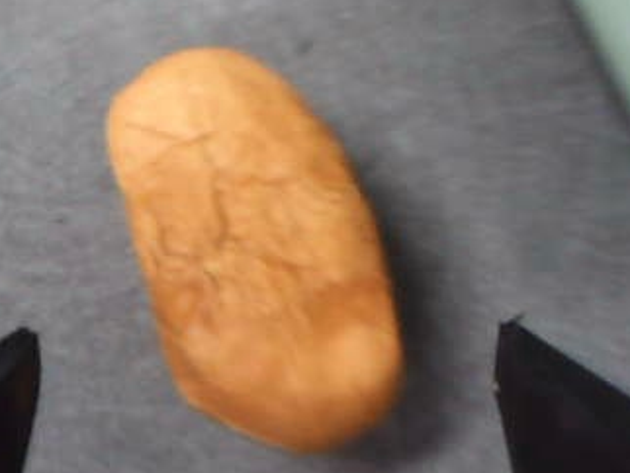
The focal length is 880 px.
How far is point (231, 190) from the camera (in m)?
0.179
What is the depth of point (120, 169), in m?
0.186
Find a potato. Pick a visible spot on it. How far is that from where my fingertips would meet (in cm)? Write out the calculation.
Where the fingertips would meet: pixel (273, 355), depth ~ 12.3 cm
Potato: pixel (251, 245), depth ~ 17.6 cm
Ahead = object depth - fingertip depth = 17.6 - 12.3 = 5.3 cm
Right of the fingertips ~ -0.4 cm
Down from the fingertips ~ -0.9 cm
Total distance = sqrt(ahead**2 + right**2 + down**2) = sqrt(5.3**2 + (-0.4)**2 + (-0.9)**2) = 5.4 cm
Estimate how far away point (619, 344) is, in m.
0.212
